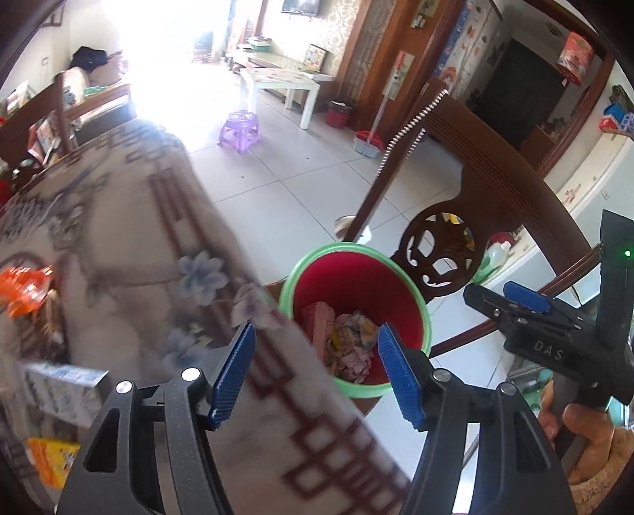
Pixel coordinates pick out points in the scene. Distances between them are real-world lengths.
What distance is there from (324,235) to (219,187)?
68.6 centimetres

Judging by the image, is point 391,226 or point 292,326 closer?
point 292,326

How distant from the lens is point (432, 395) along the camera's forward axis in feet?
0.224

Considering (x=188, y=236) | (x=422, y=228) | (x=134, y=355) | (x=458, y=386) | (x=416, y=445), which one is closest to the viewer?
(x=458, y=386)

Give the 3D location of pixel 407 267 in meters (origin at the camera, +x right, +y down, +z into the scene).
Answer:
(0.190, 0.002, 0.492)

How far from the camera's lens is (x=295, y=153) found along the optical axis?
1.655 meters

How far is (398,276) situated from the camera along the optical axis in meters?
0.422

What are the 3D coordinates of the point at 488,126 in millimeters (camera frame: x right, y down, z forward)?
(279, -229, 274)

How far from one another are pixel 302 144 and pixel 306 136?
0.529 feet

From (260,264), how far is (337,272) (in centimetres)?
74.0

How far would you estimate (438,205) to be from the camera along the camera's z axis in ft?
1.310

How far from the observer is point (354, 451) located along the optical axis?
181 mm

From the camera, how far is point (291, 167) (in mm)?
1550

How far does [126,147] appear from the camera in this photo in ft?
1.061

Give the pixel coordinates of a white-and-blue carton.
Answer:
[59,386]

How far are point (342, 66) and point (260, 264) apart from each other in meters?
2.071

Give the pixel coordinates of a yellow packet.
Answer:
(54,459)

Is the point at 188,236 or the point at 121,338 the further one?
the point at 188,236

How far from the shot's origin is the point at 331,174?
5.297 feet
